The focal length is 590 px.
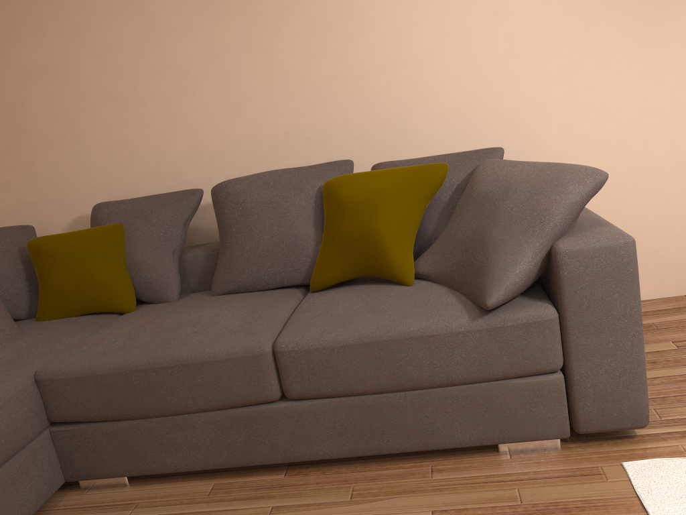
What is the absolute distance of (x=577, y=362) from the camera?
2.04 metres

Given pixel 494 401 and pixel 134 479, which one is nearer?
pixel 494 401

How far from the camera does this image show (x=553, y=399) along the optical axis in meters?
2.09

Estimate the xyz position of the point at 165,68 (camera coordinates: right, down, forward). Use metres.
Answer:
(-1.03, -1.10, 3.45)

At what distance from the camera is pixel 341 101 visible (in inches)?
132

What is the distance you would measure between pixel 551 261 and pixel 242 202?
1.54m

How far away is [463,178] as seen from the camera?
105 inches

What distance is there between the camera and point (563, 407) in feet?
6.85

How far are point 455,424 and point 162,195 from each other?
6.76 ft

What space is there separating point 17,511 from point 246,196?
162 centimetres

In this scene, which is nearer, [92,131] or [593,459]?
[593,459]

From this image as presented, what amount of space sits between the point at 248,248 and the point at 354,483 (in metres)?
1.23

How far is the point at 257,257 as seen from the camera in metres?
2.87

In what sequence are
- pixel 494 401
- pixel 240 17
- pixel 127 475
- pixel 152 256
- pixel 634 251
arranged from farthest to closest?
pixel 240 17, pixel 152 256, pixel 127 475, pixel 494 401, pixel 634 251

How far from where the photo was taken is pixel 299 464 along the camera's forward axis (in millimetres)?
2374

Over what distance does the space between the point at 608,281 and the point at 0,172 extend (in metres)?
3.58

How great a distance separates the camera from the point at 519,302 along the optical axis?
2.11 m

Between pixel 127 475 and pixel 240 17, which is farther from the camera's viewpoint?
pixel 240 17

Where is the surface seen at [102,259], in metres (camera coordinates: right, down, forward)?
(-1.24, 0.01, 3.07)

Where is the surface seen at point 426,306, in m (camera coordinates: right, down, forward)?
(0.31, 0.18, 2.22)

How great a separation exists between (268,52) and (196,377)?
1.95m

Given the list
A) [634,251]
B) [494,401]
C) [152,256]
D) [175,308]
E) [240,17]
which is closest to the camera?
[634,251]

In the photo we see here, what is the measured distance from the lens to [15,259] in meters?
3.25
